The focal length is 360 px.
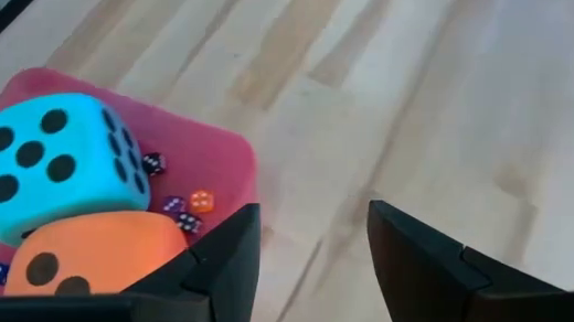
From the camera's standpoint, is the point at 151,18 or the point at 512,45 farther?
the point at 151,18

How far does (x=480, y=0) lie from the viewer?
0.339m

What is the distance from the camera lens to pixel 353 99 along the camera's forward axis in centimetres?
30.6

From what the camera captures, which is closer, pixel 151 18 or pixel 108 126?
pixel 108 126

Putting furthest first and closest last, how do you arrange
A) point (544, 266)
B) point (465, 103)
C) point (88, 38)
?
point (88, 38), point (465, 103), point (544, 266)

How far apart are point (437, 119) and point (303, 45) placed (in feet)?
0.441

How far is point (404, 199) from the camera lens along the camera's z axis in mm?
274

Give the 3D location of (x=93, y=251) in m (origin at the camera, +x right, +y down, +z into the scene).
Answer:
(-0.103, 0.048, 0.189)

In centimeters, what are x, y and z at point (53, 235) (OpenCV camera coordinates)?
(-12.7, 4.0, 19.3)

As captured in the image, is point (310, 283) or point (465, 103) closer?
point (310, 283)

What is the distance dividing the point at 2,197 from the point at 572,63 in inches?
17.23

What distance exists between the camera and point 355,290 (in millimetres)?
253

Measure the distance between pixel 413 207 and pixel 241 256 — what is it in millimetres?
221

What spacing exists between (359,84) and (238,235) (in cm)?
25.6

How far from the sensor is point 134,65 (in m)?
0.327

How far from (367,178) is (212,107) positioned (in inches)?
5.59

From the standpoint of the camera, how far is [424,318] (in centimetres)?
7.2

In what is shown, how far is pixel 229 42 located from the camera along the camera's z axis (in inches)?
13.05

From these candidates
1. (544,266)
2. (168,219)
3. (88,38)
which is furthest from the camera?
(88,38)

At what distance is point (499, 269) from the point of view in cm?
6.5

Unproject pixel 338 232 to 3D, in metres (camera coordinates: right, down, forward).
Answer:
(0.038, 0.053, 0.268)

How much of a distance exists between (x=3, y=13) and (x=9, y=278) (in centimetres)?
30.1

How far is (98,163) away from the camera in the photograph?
21.1 cm
